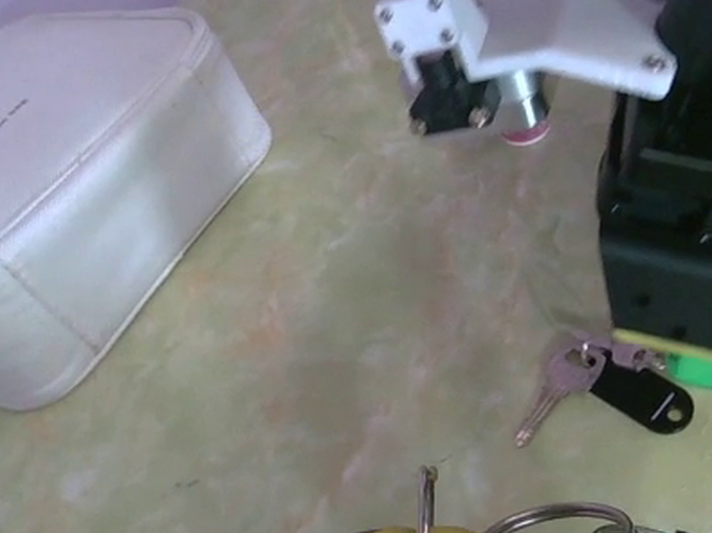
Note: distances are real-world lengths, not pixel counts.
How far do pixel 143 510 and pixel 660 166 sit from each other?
27.8 centimetres

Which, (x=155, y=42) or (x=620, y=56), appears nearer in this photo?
(x=620, y=56)

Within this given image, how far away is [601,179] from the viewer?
197 mm

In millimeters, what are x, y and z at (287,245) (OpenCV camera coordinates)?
(-40, -12, 424)

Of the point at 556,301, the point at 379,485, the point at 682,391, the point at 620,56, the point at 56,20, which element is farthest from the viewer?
the point at 56,20

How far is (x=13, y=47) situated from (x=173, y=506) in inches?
14.13

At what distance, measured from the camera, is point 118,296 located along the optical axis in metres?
0.414

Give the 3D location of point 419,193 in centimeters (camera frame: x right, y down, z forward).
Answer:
(3.7, -4.2, 41.3)

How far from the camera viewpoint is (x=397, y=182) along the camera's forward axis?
0.426 meters

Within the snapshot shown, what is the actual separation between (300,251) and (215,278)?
0.054m

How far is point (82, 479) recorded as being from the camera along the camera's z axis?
359 mm

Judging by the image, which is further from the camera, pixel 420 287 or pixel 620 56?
pixel 420 287

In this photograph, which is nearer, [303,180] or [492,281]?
[492,281]

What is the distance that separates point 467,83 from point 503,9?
26 mm

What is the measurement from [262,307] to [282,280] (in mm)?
20

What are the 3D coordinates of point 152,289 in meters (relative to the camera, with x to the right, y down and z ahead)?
(-0.121, 0.014, 0.433)

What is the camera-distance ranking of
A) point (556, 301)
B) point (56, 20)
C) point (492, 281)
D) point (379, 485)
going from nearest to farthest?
point (379, 485) < point (556, 301) < point (492, 281) < point (56, 20)

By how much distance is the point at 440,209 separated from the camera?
39.6cm

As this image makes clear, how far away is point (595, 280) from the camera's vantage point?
32.6cm

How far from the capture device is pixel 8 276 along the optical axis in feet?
1.188

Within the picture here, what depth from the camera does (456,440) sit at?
29.7 cm

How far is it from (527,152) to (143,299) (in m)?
0.240

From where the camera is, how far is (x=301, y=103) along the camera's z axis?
1.721 feet
